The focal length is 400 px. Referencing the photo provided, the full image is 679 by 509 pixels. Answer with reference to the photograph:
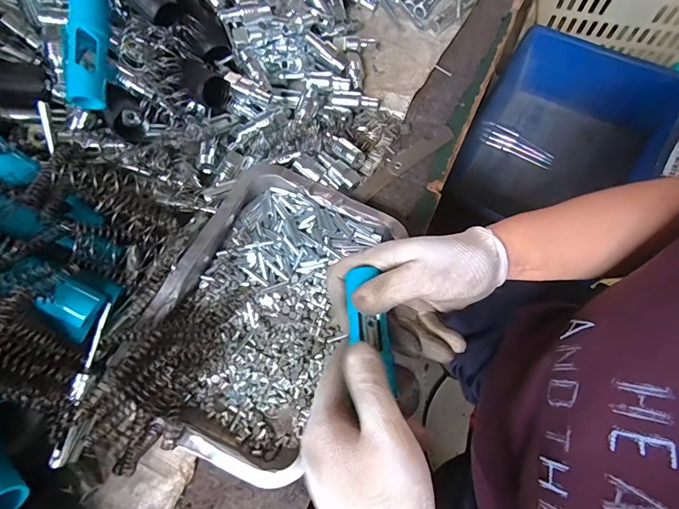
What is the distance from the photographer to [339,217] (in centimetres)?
40.9

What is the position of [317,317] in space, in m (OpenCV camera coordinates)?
(-0.019, 0.060, 0.381)

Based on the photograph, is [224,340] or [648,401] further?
[224,340]

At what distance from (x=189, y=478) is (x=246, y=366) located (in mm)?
99

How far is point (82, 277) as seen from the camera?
1.127 ft

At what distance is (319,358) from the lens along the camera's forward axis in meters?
0.37

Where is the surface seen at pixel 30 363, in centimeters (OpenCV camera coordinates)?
(-21.5, 7.6, 30.2)

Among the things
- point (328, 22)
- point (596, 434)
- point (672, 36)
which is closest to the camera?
point (596, 434)

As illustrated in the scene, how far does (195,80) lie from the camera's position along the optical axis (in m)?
0.41

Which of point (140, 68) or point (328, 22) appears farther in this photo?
point (328, 22)

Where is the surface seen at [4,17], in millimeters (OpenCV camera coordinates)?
(-297, -212, 386)

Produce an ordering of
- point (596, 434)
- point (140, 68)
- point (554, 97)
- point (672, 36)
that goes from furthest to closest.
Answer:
point (672, 36)
point (554, 97)
point (140, 68)
point (596, 434)

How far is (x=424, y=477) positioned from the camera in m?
0.21

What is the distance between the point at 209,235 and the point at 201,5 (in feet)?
0.81

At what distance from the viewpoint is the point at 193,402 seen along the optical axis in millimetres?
358

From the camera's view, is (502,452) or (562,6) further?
(562,6)

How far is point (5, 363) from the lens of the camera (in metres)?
0.29

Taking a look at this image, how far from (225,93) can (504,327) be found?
1.329ft

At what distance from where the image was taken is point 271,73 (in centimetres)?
46.0

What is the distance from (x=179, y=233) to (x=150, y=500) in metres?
0.23

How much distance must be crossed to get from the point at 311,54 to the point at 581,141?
21.21 inches

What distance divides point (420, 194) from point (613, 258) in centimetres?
19.2

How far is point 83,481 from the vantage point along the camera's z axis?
0.35 metres
